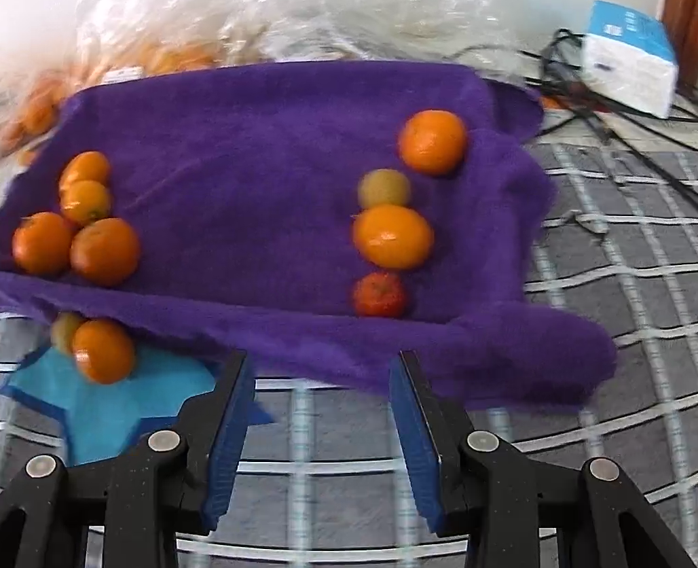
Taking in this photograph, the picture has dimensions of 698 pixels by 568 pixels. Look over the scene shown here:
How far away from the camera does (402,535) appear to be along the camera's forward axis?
142 millimetres

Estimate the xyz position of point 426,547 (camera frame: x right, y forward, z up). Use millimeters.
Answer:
(32, 139, -103)

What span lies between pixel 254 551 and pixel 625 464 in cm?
15.9

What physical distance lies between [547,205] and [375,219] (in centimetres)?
9.1

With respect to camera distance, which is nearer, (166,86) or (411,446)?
(411,446)

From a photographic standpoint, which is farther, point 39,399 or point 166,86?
point 166,86

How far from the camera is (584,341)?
141mm

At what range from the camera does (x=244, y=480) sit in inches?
6.27

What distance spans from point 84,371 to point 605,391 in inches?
9.60

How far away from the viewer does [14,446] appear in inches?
6.34

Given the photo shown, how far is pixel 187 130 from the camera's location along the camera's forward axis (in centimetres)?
28.9

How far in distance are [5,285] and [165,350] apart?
11.5cm

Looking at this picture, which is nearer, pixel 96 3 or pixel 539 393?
pixel 539 393

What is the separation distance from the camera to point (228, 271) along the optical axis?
0.21 meters

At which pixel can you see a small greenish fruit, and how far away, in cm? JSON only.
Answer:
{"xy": [66, 329], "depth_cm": 18.1}

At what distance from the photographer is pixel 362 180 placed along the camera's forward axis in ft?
0.72

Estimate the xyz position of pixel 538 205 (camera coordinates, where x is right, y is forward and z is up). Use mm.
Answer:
(97, 195, 38)

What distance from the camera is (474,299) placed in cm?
17.6
